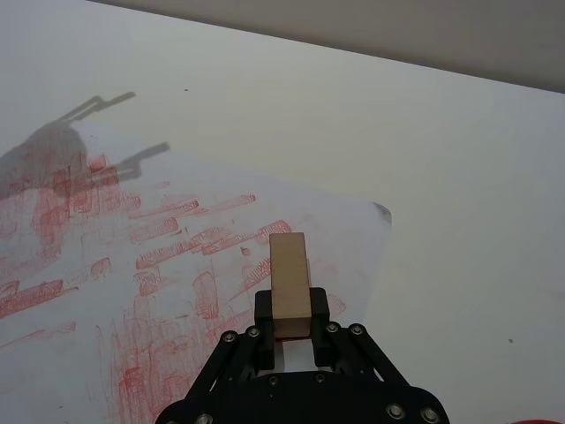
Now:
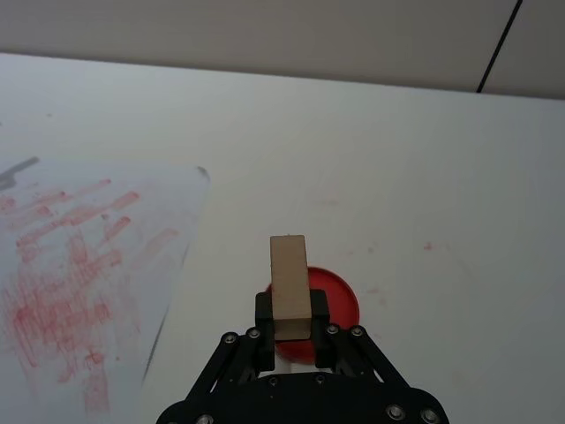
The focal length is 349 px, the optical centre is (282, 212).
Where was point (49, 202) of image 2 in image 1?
[179, 213]
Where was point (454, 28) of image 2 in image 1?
out of view
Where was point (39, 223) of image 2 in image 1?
[164, 241]
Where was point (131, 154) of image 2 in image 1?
[285, 162]
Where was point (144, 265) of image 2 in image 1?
hidden
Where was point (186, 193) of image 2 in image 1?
[360, 238]
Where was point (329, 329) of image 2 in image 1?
on the gripper
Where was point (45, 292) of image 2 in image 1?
[161, 352]
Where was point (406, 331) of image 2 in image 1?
out of view
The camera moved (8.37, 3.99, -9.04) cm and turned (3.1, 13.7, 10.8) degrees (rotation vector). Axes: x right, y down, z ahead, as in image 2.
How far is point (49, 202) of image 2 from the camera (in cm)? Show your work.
In image 1: (179, 213)
Lens distortion: small
Corrected for the turn = (179, 213) rotated by (-3.1, -13.7, -10.8) degrees = (84, 263)
Shift in y = 263 - 202 = 61 px
Pixels from centre = 263 - 212 = 51 px
Depth = (focal length * move down - pixels from centre * move ahead) / shift = (349 * 3.99 - 51 * (-9.04)) / 61 = (1392.51 - (-461.04)) / 61 = 1853.55 / 61 = 30.4 cm
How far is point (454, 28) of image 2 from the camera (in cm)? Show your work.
In image 1: out of view, so can't triangulate
Estimated depth ~ 32.3 cm
